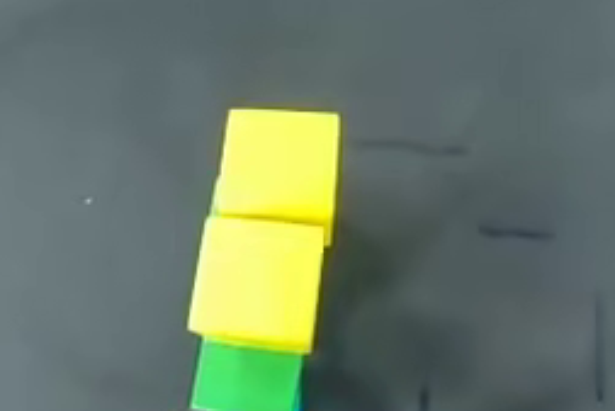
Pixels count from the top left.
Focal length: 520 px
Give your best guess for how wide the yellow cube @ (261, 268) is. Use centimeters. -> approx. 2.9 cm
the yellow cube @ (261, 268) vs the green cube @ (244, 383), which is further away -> the green cube
